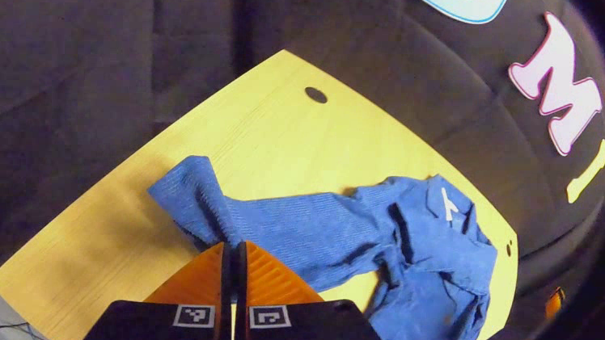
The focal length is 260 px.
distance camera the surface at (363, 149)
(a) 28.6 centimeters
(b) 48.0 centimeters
b
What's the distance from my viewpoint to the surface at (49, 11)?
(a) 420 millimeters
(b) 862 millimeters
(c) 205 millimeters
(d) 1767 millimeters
c
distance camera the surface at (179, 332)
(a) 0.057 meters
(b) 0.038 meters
a
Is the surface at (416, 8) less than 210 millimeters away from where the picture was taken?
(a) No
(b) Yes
a
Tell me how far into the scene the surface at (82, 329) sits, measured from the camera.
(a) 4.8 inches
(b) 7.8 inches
a
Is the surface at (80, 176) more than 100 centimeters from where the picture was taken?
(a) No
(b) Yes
a
